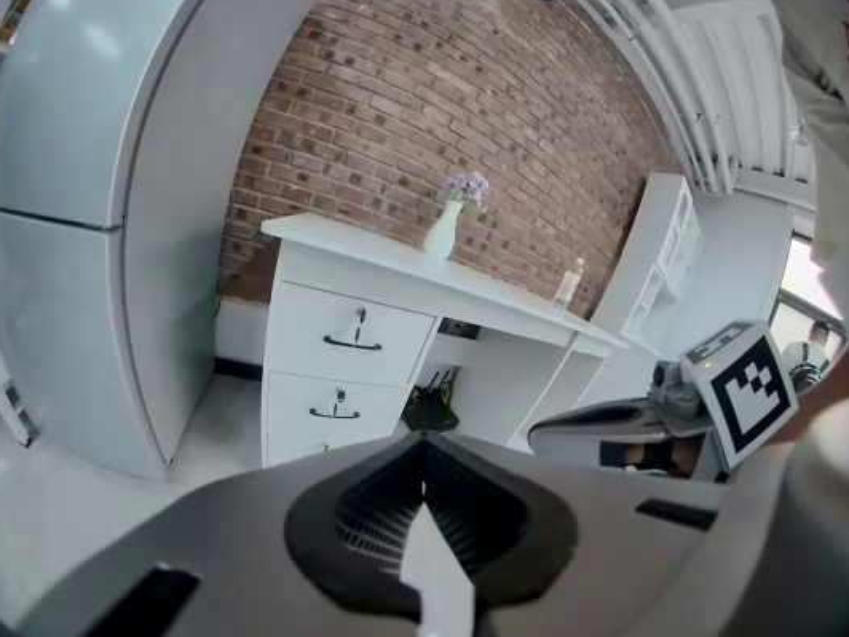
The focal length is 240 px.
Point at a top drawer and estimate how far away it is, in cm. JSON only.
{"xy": [319, 332], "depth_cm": 42.7}
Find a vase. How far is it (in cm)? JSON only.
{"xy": [441, 240], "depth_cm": 82.1}
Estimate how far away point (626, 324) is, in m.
1.308
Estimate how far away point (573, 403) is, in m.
0.941
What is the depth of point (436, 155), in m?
0.853
